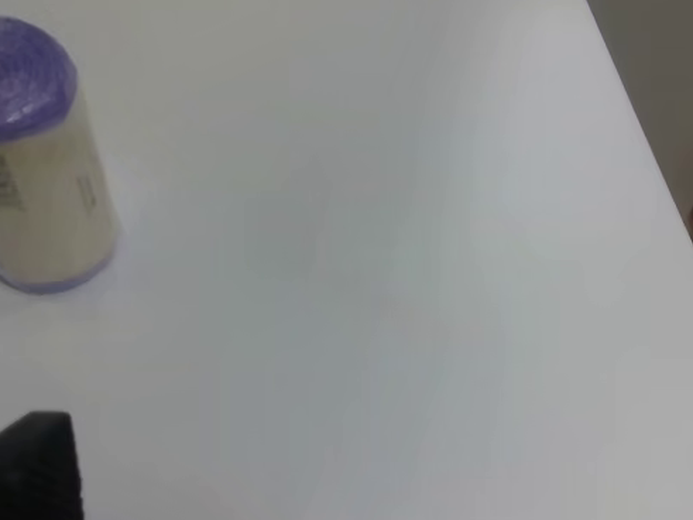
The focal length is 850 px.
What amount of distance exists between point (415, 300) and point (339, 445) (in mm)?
85

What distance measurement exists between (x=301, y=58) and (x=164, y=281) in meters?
0.178

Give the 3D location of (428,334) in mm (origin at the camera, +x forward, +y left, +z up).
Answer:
(409, -40, -36)

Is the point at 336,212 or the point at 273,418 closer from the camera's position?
the point at 273,418

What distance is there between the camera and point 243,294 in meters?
0.422

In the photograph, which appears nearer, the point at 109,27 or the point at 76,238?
the point at 76,238

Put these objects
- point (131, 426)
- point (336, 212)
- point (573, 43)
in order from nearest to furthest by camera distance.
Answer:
point (131, 426), point (336, 212), point (573, 43)

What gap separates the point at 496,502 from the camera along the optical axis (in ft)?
1.184

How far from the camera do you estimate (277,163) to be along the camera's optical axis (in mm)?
473

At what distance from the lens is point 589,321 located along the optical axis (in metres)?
0.414

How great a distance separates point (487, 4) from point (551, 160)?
0.139 metres

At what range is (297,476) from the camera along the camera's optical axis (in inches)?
14.44

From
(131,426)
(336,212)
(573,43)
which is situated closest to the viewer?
(131,426)

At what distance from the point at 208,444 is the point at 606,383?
18.4 cm

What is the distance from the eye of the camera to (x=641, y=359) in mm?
402

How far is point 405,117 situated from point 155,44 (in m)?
0.162

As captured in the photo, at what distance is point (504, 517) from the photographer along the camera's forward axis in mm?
357

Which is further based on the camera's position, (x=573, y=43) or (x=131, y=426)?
(x=573, y=43)

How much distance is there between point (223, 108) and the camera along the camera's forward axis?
498mm

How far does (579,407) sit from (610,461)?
2.7 cm

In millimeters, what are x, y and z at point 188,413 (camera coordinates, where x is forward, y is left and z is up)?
(384, 71, -69)

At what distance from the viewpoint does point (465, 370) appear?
398 mm

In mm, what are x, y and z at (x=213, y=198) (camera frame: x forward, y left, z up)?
(458, 71, 33)
